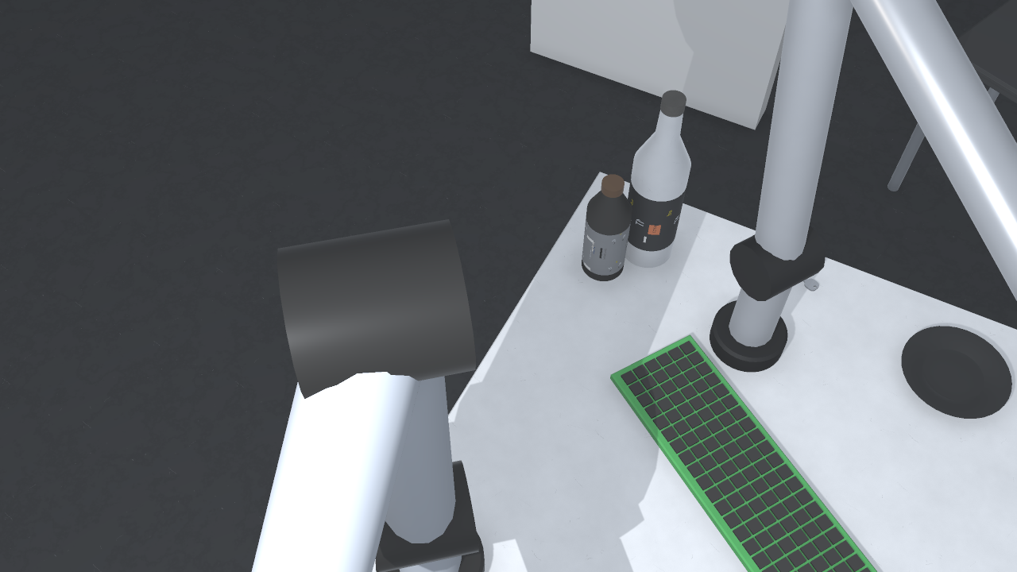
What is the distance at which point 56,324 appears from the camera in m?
2.277

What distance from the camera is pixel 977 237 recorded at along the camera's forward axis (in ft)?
7.933

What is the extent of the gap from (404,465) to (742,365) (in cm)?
66.9

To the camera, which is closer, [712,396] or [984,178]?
[984,178]

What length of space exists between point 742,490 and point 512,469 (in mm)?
288

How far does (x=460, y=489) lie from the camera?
0.995m

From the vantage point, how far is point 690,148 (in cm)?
259.4

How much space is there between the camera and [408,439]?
2.338 feet

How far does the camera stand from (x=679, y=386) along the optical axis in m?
1.286

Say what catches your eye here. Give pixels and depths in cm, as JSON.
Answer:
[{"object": "keyboard", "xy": [734, 465], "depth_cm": 122.0}, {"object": "plate", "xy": [957, 372], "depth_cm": 131.2}]

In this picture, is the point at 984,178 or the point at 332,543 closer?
the point at 332,543

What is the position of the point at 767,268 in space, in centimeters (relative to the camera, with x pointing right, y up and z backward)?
(30.4, 2.0, -113.9)

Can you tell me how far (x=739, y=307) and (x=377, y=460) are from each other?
779 mm

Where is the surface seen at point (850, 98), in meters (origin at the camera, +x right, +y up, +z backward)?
(0.952, 0.521, -2.701)

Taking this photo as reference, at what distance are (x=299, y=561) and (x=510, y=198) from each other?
1958 millimetres

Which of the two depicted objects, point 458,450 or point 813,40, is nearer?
point 813,40

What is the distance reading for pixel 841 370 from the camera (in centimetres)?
131.9

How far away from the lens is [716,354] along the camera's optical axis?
1.327 metres
